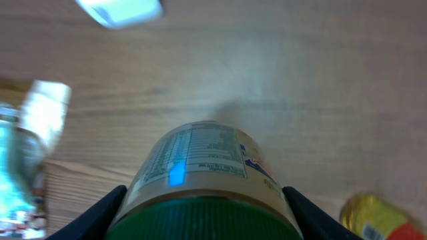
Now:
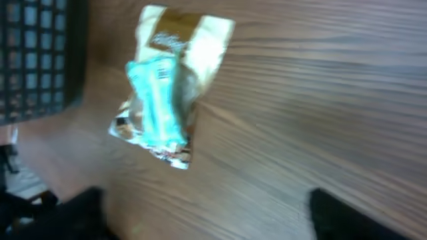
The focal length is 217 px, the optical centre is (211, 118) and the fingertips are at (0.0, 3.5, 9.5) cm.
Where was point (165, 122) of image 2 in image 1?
[1, 193]
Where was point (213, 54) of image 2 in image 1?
[53, 115]
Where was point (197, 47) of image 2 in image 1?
[34, 110]
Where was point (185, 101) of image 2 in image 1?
[28, 163]
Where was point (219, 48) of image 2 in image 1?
[59, 110]
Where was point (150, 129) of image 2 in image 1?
out of view
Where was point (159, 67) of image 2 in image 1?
out of view
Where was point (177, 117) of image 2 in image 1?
[18, 183]
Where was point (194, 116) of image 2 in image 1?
[44, 176]
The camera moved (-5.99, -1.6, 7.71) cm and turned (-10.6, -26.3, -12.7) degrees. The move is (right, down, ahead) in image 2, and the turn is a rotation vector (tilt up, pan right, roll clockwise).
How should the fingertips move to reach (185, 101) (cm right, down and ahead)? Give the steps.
Match in image 1: (28, 163)
Lens distortion: small, but the point shifts too little to triangulate reliably
Depth by eye ≈ 30.5 cm
Right of the camera = (x − centre x) × depth / focal length = (185 − 211) × 30.5 / 217 = -3.7 cm
Down from the camera = (y − centre y) × depth / focal length = (101 − 118) × 30.5 / 217 = -2.4 cm
Offset = (right, down, depth) − fingertips = (-3.7, -2.4, 30.5) − (0.0, 3.5, 9.5) = (-3.7, -5.9, 21.0) cm
Between the fingers? no
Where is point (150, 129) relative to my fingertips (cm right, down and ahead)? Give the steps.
Match in image 1: out of view, so can't triangulate
Depth by eye ≈ 29.7 cm
Right of the camera = (x − centre x) × depth / focal length = (150 − 211) × 29.7 / 217 = -8.3 cm
Down from the camera = (y − centre y) × depth / focal length = (129 − 118) × 29.7 / 217 = 1.5 cm
Offset = (right, down, depth) − fingertips = (-8.3, 1.5, 29.7) − (0.0, 3.5, 9.5) = (-8.3, -2.0, 20.2) cm
Between the fingers? no
